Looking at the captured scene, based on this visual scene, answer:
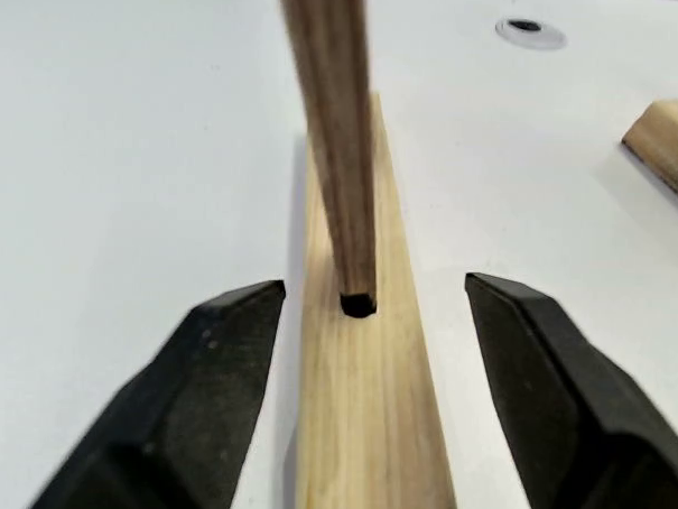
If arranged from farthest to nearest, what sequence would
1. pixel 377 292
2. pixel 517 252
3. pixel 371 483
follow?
pixel 517 252 > pixel 377 292 > pixel 371 483

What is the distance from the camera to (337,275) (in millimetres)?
96

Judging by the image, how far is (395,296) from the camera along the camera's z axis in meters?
0.11

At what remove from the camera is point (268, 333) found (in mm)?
92

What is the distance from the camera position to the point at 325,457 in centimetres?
8.4

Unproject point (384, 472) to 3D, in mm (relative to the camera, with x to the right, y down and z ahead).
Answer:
(11, 54, 82)

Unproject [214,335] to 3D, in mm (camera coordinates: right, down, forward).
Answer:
(-23, 15, 63)

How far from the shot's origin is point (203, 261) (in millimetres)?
166

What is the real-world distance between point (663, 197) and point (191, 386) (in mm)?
273

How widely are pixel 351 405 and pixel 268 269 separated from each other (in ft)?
0.29

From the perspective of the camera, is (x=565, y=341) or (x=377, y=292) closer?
(x=565, y=341)

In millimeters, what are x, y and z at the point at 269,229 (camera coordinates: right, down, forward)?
(-36, -13, 179)

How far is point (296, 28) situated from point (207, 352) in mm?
53

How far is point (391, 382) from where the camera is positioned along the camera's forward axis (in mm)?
95

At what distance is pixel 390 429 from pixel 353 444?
0.035 feet

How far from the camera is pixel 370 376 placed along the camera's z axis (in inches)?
3.74

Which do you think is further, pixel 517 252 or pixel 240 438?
pixel 517 252

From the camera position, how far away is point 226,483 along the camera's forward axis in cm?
7.0

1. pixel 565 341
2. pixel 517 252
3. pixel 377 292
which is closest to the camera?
pixel 565 341

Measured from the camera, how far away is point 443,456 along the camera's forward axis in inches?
3.47

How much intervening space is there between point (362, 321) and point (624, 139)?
24.5cm

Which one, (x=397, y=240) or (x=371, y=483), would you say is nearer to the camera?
(x=371, y=483)
